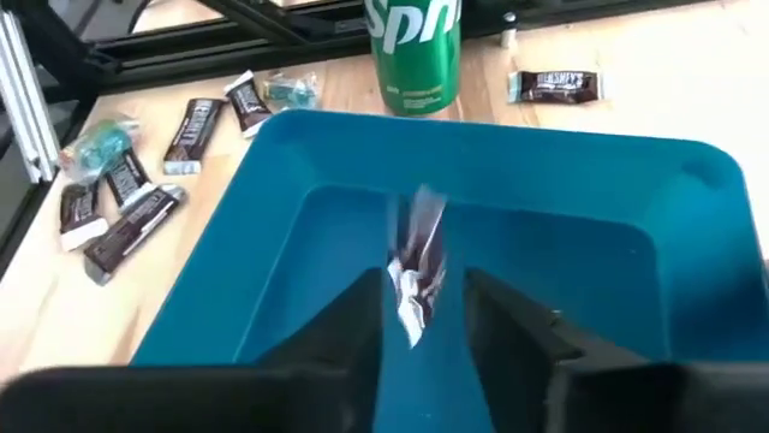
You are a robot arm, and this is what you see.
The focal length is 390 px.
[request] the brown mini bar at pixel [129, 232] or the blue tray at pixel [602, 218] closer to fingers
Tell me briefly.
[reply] That would be the blue tray.
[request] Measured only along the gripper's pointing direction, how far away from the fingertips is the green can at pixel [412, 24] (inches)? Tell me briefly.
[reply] 6.8 in from the fingertips.
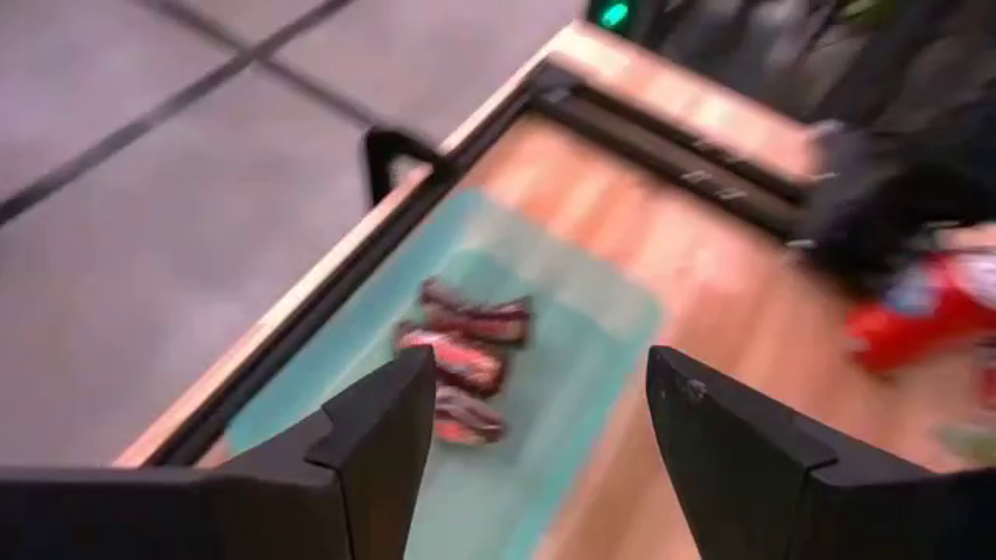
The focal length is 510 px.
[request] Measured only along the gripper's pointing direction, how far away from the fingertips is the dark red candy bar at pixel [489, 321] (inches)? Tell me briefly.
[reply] 10.0 in from the fingertips.
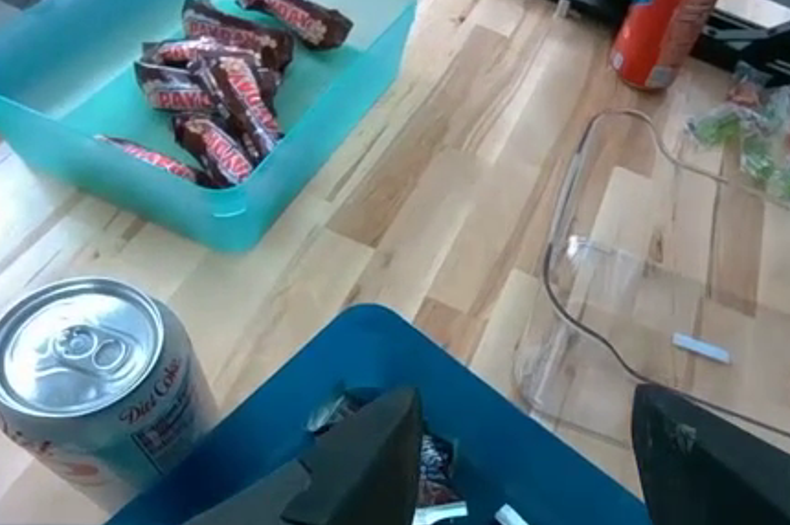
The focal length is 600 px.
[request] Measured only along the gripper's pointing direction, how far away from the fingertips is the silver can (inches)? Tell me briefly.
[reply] 3.1 in from the fingertips.
